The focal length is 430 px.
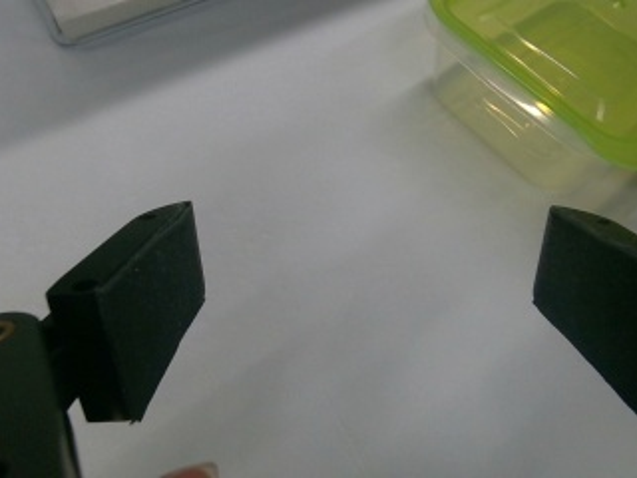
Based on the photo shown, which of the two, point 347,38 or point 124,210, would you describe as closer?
point 124,210

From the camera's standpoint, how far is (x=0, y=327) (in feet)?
0.234

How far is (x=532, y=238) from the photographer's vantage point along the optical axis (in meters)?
0.181

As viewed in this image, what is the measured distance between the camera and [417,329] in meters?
0.162

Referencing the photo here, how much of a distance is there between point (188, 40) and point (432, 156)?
137 mm

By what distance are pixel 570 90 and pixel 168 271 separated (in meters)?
0.156

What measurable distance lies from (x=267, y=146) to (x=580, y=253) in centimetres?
14.1

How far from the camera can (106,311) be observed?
0.070 meters

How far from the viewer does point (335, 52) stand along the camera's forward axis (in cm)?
22.4

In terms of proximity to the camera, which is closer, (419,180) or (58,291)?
(58,291)

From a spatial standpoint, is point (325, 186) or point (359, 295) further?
point (325, 186)

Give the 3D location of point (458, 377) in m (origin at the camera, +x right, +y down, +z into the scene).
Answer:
(0.051, 0.051, 0.155)

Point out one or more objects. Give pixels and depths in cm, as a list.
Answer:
- lime-green lid (606, 68): 16.4 cm

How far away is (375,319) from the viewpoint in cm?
16.3

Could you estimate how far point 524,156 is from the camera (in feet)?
0.658

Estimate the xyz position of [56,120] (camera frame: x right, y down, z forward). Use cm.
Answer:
(-11.7, -5.3, 19.8)

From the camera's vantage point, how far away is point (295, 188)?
18.7cm

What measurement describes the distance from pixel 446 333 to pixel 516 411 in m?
0.036
